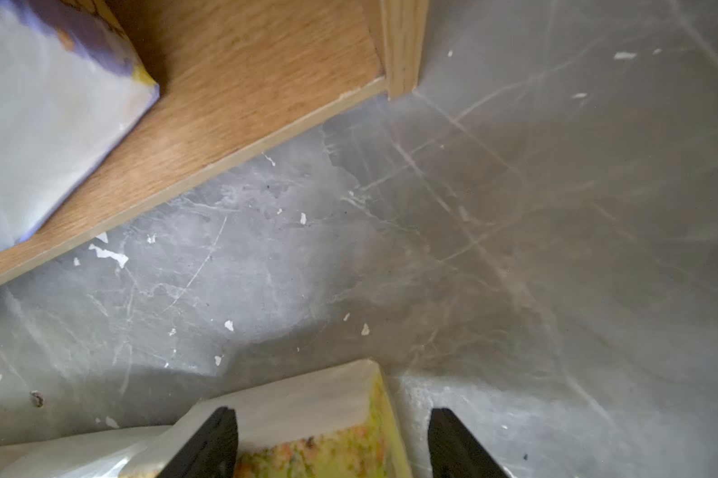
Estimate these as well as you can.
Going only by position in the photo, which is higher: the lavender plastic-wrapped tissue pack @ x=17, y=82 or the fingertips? the lavender plastic-wrapped tissue pack @ x=17, y=82
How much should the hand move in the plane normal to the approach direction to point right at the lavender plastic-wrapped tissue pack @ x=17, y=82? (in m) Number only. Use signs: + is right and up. [-0.085, 0.089]
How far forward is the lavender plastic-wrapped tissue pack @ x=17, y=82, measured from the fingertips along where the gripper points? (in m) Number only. 0.029
